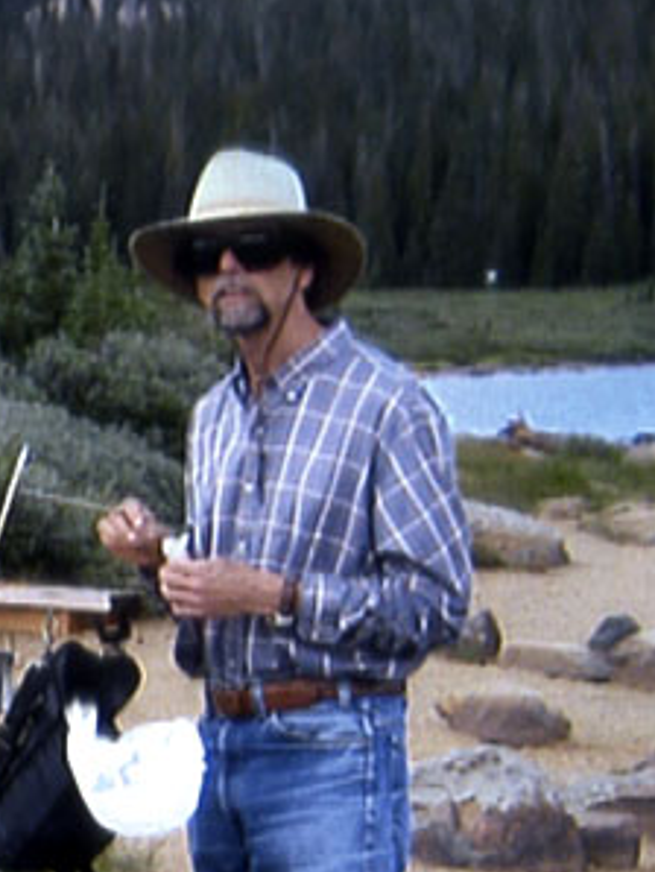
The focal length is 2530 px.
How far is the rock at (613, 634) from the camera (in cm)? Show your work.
Edges: (588, 648), (633, 617)
Real span ≈ 40.0 cm
Span in pixels = √((633 − 588)² + (648 − 617)²) = 55 px
Distance from the camera = focal length × real span / span in pixels = 2530 × 40.0 / 55 = 1840.0 cm
